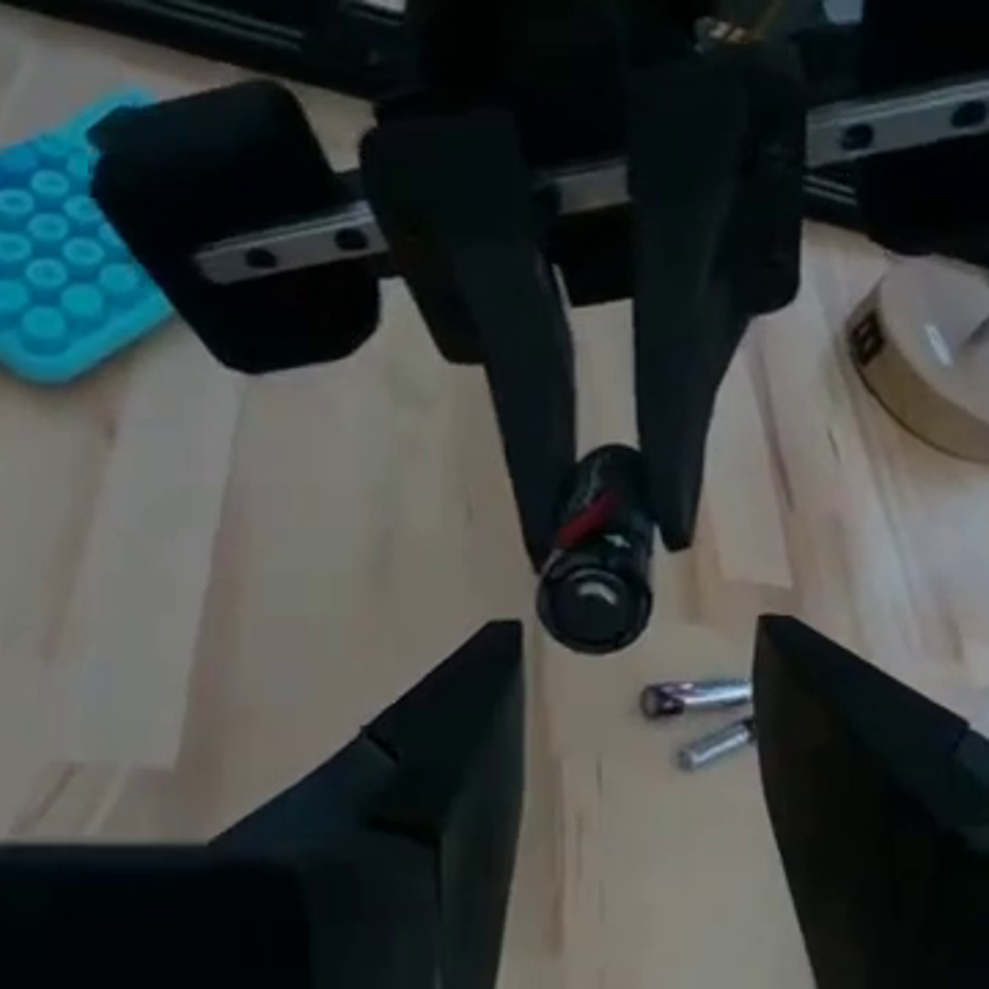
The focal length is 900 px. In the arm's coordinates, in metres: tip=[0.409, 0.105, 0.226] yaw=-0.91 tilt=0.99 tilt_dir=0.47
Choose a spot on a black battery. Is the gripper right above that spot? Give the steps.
Black battery: pixel (597, 600)
Where the gripper would land: (624, 651)
Offset right in the image: about -0.004 m
Offset up in the image: about 0.004 m
Image right, in the arm's axes = (cos(yaw), sin(yaw)) = (cos(-0.91), sin(-0.91)) = (0.614, -0.790)
Image up, in the arm's axes = (-sin(yaw), cos(yaw)) = (0.790, 0.614)
Move = offset right * image right + offset up * image up = -0.004 * (0.614, -0.790) + 0.004 * (0.790, 0.614) = (0.001, 0.006) m
Goal = tip + move = (0.409, 0.105) + (0.001, 0.006) = (0.410, 0.111) m
Distance to move = sqrt(0.001^2 + 0.006^2) = 0.006 m
Lined up (within 0.02 m)? 0.006 < 0.02, so yes
